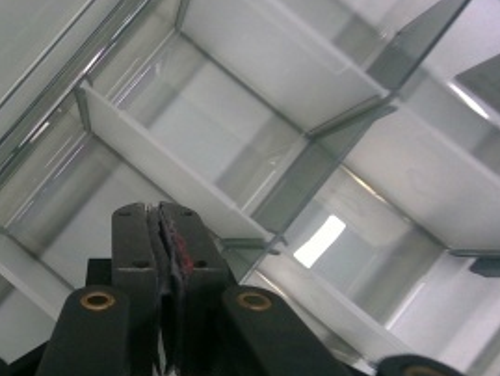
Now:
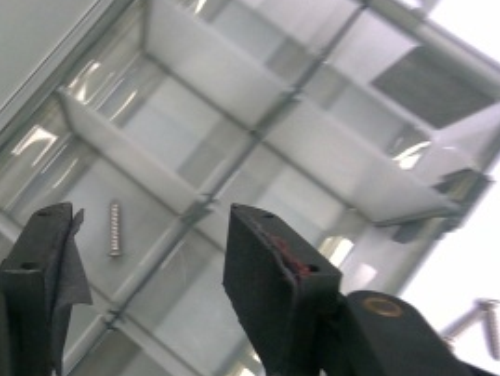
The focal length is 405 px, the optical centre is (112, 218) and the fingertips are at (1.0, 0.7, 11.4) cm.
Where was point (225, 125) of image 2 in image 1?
[276, 125]
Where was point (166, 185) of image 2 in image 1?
[202, 198]
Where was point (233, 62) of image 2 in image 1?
[310, 51]
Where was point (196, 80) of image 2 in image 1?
[241, 67]
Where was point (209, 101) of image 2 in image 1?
[256, 94]
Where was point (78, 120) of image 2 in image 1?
[98, 116]
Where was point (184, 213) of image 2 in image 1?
[224, 234]
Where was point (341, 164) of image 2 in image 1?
[426, 181]
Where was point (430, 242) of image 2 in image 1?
out of view
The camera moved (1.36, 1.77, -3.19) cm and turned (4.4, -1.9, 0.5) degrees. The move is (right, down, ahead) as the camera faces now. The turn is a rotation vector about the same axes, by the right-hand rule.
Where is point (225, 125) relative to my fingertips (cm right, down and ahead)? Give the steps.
Match in image 1: (276, 125)
Lens distortion: small
With the camera's turn undone = (276, 125) rotated by (-4.4, 1.9, -0.5) degrees = (289, 155)
Parallax in x = 289 - 225 = 64 px
Pixels from centre = 289 - 112 = 177 px
Depth = (focal length · move right - pixels from centre · move ahead) / parallax = (405 · 1.36 - 177 · (-3.19)) / 64 = (550.8 - (-564.63)) / 64 = 1115.43 / 64 = 17.4 cm
Right of the camera = (x - centre x) · depth / focal length = (225 - 112) · 17.4 / 405 = 4.9 cm
Down from the camera = (y - centre y) · depth / focal length = (125 - 218) · 17.4 / 405 = -4.0 cm
Offset = (right, down, depth) - fingertips = (4.9, -4.0, 17.4) - (1.0, 0.7, 11.4) = (3.9, -4.7, 6.0) cm
Is that point where the fingertips would close? no
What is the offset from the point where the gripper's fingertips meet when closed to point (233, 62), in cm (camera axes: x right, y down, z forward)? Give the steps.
Match in image 1: (310, 51)
Lens distortion: small
With the camera's turn undone = (310, 51) rotated by (-4.4, 1.9, -0.5) degrees = (320, 82)
Parallax in x = 320 - 233 = 87 px
Pixels from centre = 320 - 112 = 208 px
Depth = (focal length · move right - pixels from centre · move ahead) / parallax = (405 · 1.36 - 208 · (-3.19)) / 87 = (550.8 - (-663.52)) / 87 = 1214.32 / 87 = 14.0 cm
Right of the camera = (x - centre x) · depth / focal length = (233 - 112) · 14.0 / 405 = 4.2 cm
Down from the camera = (y - centre y) · depth / focal length = (62 - 218) · 14.0 / 405 = -5.4 cm
Offset = (right, down, depth) - fingertips = (4.2, -5.4, 14.0) - (1.0, 0.7, 11.4) = (3.2, -6.1, 2.6) cm
Is that point where the fingertips would close? no
